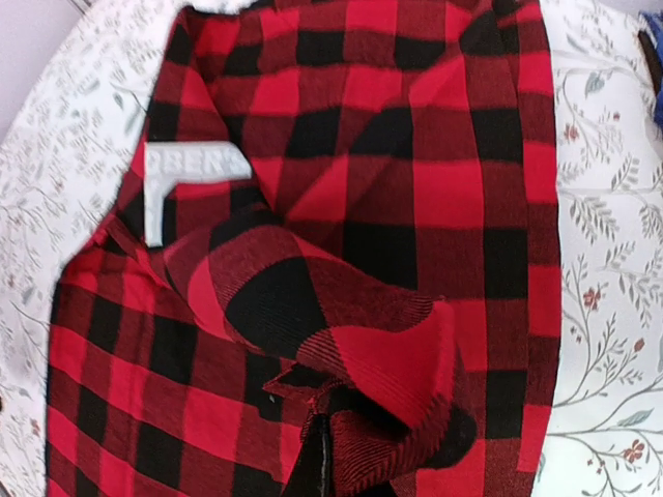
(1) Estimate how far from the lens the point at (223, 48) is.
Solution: 27.3 cm.
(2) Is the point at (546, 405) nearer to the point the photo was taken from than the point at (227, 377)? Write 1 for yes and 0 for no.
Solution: 1
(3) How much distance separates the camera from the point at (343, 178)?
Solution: Roughly 18.7 cm from the viewpoint.
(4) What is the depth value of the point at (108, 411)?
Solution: Close to 21.1 cm.
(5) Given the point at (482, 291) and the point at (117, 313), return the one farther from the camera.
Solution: It's the point at (117, 313).
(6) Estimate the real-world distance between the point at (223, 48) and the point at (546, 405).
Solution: Estimated: 36.0 cm.
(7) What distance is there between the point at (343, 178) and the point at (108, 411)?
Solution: Straight line: 24.1 cm.
